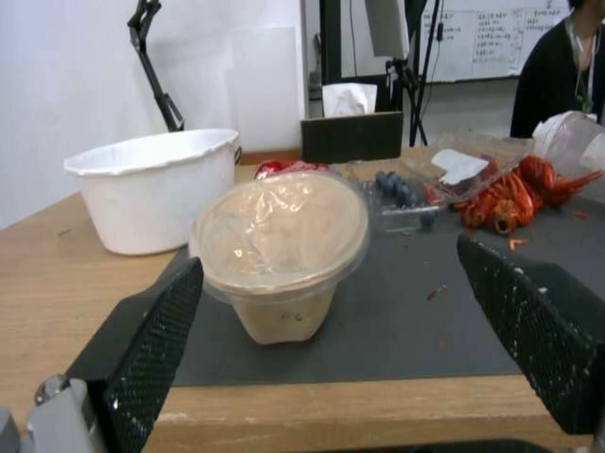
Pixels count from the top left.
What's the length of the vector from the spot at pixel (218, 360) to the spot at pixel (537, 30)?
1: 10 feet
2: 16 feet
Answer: 1
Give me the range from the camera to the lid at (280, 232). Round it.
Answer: 1 foot
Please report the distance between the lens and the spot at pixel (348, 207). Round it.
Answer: 1 foot
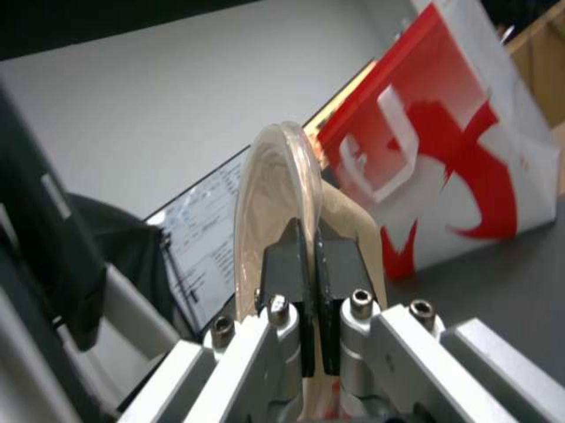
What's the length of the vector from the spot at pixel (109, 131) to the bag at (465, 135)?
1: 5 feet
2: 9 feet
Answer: 2
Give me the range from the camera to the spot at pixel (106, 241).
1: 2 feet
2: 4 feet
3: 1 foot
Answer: 2
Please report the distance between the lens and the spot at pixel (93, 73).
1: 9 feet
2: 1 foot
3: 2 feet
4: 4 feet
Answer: 1
